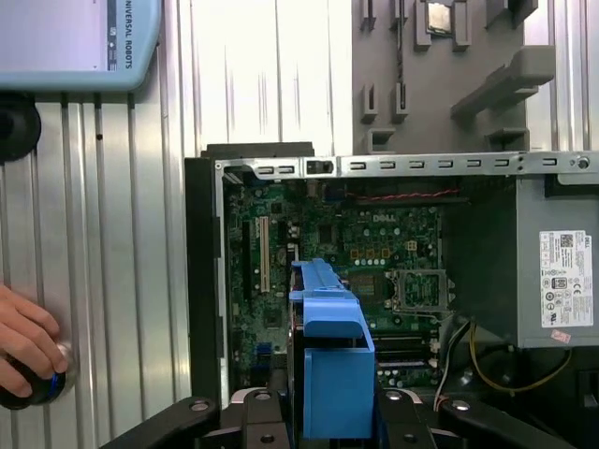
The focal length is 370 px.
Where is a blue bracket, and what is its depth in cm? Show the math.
Location: (338, 373)
Endpoints: (304, 352), (372, 345)
Size in the image = √((372 - 304)² + (352 - 345)²) = 68 px
Real size ≈ 2.1 cm
Depth = focal length × real size / size in the image = 370 × 2.1 / 68 = 11.4 cm
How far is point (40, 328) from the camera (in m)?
0.41
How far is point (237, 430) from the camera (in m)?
0.10
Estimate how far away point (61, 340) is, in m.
0.45
